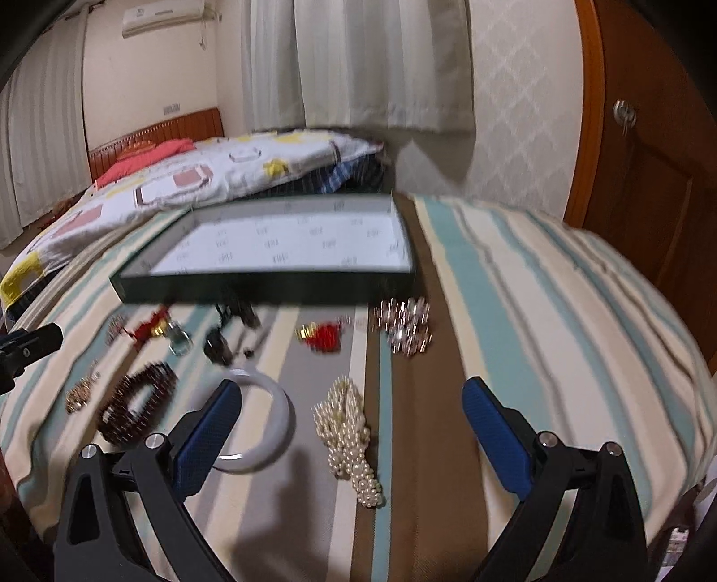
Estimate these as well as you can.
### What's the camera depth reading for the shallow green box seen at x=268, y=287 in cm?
Approximately 22.3 cm

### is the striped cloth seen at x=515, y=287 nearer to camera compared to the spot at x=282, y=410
No

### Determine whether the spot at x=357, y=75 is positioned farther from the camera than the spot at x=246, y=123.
No

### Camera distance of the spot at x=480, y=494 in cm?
Approximately 10.8 cm

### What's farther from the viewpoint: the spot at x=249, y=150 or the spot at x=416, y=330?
The spot at x=249, y=150

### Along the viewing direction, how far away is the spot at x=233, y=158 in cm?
Approximately 79.5 cm

